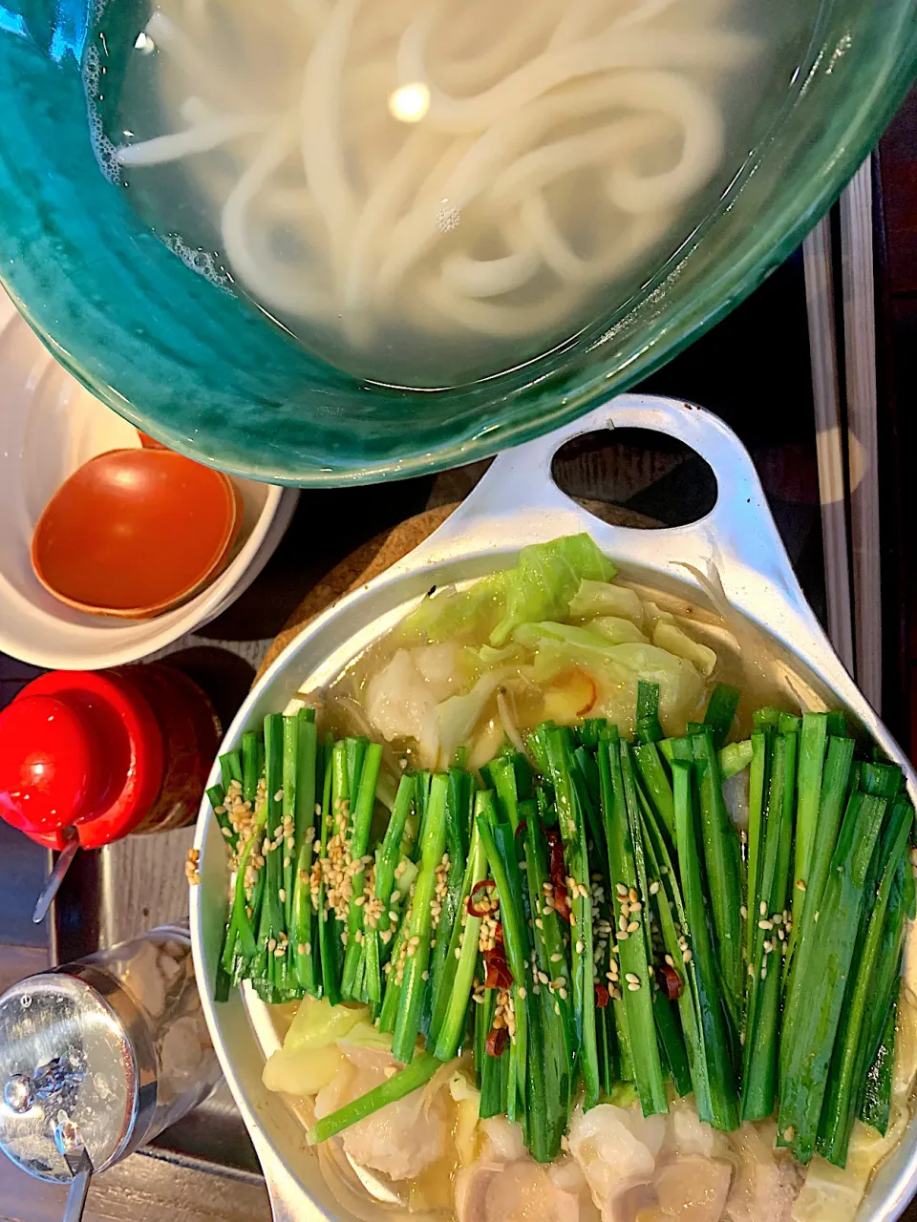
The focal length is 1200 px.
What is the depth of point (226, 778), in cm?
32.6
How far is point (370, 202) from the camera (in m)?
0.275
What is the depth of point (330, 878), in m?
0.318
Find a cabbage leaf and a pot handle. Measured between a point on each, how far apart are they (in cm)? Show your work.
Cabbage leaf: at (514, 593), depth ≈ 31.3 cm
Pot handle: at (693, 545), depth ≈ 29.7 cm
Offset across the image ≈ 4.5 cm
Depth offset = 31.3 - 29.7 = 1.6 cm
Distance = sqrt(offset across the image^2 + depth offset^2) = sqrt(4.5^2 + 1.6^2) = 4.8 cm
